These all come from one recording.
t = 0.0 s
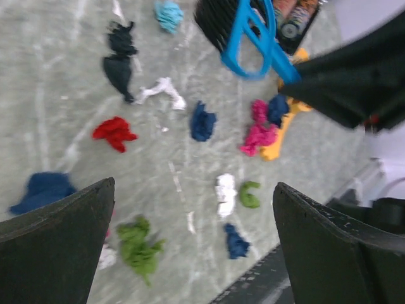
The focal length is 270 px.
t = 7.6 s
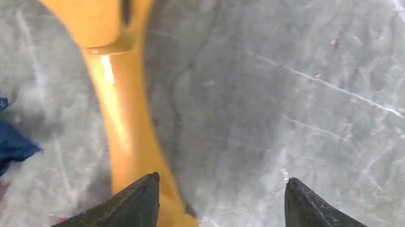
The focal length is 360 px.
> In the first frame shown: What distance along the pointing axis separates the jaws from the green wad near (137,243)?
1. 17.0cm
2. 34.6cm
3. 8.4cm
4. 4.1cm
4.
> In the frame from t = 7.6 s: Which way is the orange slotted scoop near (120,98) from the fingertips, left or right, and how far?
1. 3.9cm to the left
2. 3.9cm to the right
1.
